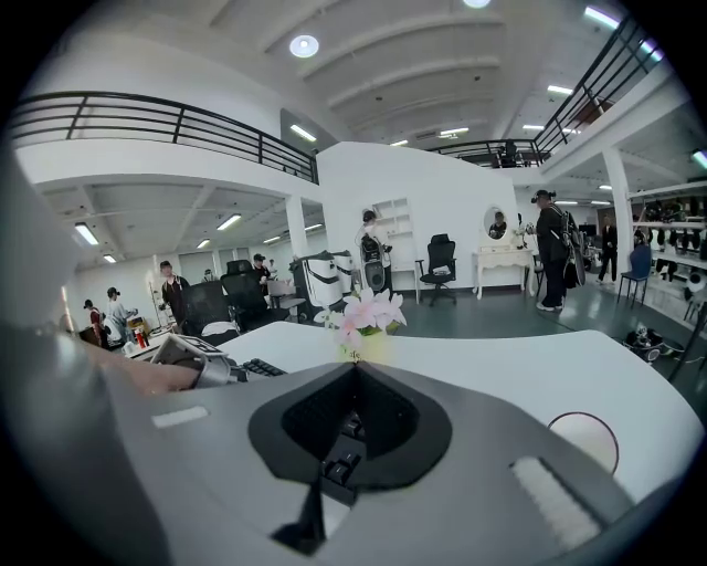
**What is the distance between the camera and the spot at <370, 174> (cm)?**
278.4 centimetres

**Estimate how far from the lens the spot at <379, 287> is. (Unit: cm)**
235.0 centimetres

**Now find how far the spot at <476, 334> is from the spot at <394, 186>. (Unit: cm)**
258.4 centimetres

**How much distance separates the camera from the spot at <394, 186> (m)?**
2.662 metres

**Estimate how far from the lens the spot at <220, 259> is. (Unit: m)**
4.303 metres

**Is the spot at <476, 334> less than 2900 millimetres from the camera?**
Yep

